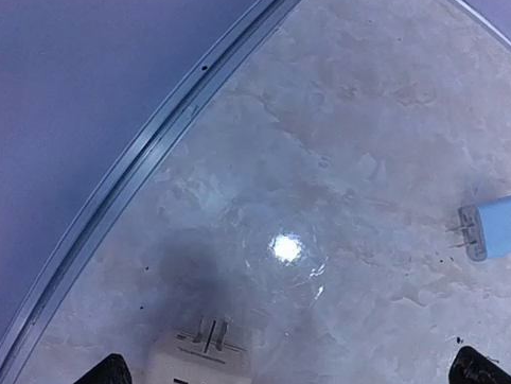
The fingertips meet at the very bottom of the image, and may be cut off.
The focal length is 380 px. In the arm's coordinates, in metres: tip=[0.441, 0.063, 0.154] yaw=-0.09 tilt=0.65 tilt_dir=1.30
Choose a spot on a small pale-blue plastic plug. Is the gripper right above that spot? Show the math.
Small pale-blue plastic plug: pixel (498, 227)
Going straight down, the gripper lands at: (258, 309)
Offset right in the image: about 0.168 m
Offset up in the image: about 0.047 m
Image right, in the arm's axes = (cos(yaw), sin(yaw)) = (cos(-0.09), sin(-0.09)) = (0.996, -0.090)
Image up, in the arm's axes = (-sin(yaw), cos(yaw)) = (0.090, 0.996)
Move = offset right * image right + offset up * image up = 0.168 * (0.996, -0.090) + 0.047 * (0.090, 0.996) = (0.172, 0.032) m
Goal = tip + move = (0.441, 0.063) + (0.172, 0.032) = (0.613, 0.095) m
Distance to move = sqrt(0.172^2 + 0.032^2) = 0.175 m
Lined up (within 0.02 m)? 0.175 >= 0.02, so no
